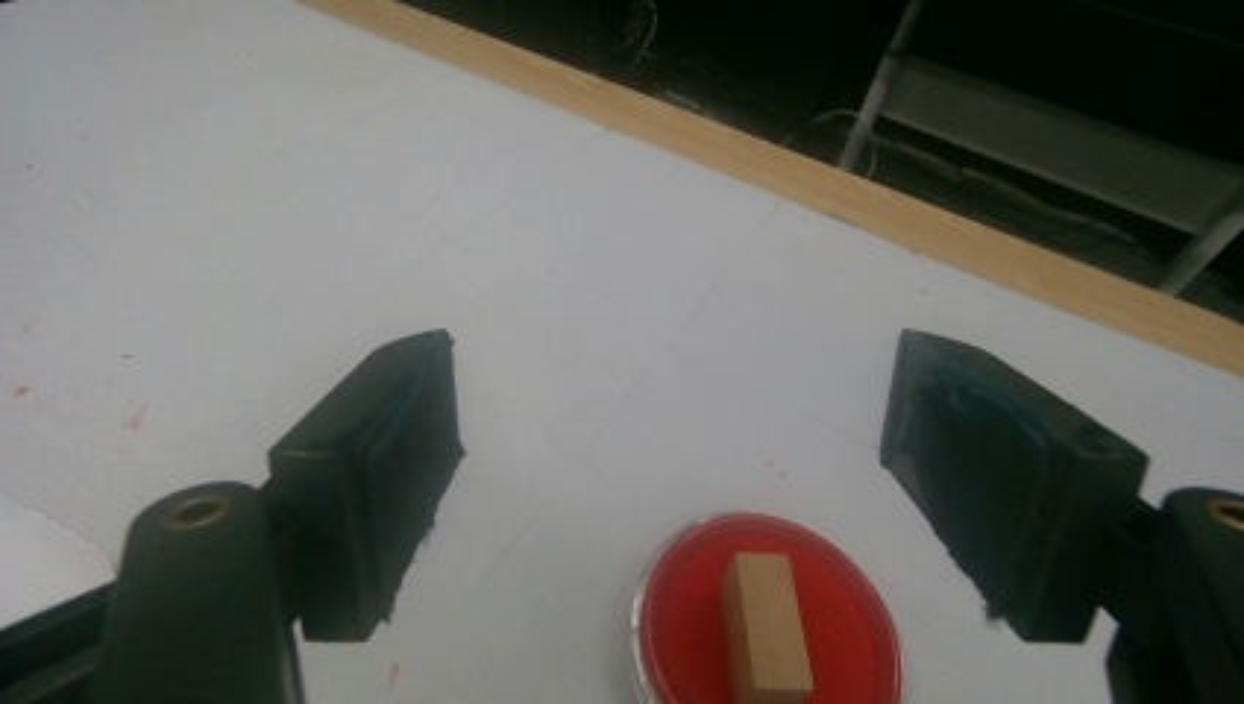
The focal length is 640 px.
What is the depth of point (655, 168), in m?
0.379
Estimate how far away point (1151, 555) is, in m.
0.064
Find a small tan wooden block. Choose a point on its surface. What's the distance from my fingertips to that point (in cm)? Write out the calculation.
Where the fingertips would meet: at (671, 388), depth ~ 11.2 cm
Small tan wooden block: at (770, 667), depth ~ 15.4 cm
Forward = object depth - fingertip depth = 15.4 - 11.2 = 4.2 cm
Right of the fingertips ~ 2.7 cm
Down from the fingertips ~ 7.0 cm
Distance = sqrt(forward**2 + right**2 + down**2) = sqrt(4.2**2 + 2.7**2 + 7.0**2) = 8.6 cm
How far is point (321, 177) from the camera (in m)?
0.334
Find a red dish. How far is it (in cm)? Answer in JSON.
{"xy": [676, 620], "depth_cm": 18.2}
